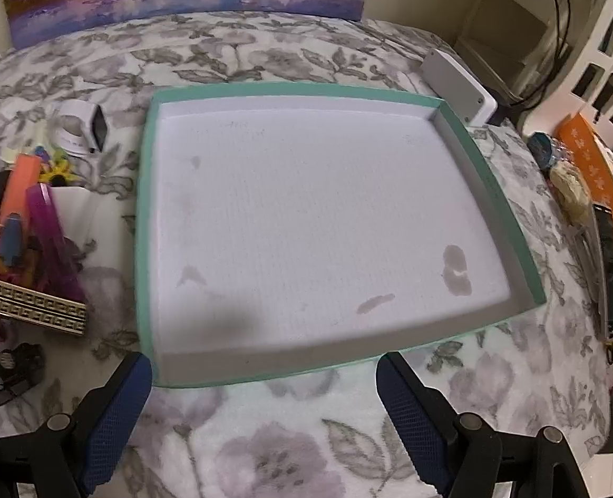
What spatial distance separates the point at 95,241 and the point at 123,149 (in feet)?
0.29

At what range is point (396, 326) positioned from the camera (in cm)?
20.5

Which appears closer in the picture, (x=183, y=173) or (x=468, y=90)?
(x=183, y=173)

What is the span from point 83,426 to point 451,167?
13.08 inches

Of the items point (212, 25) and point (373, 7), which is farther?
point (373, 7)

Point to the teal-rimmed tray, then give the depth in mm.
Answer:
[500, 201], 256 mm

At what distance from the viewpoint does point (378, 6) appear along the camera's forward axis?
464 mm

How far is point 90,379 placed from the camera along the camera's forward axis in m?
0.15

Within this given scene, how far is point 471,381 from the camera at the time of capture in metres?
0.20

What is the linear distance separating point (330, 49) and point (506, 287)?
329 millimetres

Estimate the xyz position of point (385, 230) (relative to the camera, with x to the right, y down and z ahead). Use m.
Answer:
(0.059, -0.014, 0.238)

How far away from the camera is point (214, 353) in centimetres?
17.5

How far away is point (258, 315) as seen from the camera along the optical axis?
0.19 meters

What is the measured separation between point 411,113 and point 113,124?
296 millimetres

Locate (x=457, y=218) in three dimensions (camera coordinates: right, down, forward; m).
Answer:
(0.133, -0.027, 0.261)

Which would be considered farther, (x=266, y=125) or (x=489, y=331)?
(x=266, y=125)

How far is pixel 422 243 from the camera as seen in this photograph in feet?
0.79

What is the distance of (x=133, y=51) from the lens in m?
0.28
